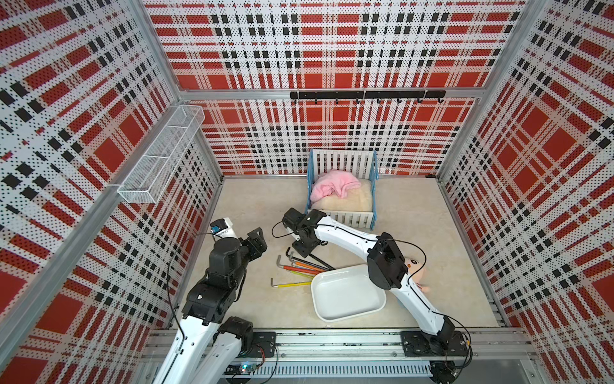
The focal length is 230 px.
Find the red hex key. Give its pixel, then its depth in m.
(279, 257), 0.942 m
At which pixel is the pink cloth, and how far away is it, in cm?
(337, 183), 98.3 cm
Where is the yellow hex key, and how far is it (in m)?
(300, 283), 0.874 m
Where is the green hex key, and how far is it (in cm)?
(293, 272), 90.9 cm
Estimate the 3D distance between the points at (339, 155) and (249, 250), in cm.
60.4
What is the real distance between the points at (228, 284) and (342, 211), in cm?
56.0
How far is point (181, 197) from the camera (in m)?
0.960
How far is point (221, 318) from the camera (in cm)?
50.2
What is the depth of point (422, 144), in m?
1.139
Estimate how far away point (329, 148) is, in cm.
117.4
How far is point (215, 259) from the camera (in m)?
0.496
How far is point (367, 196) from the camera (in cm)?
103.6
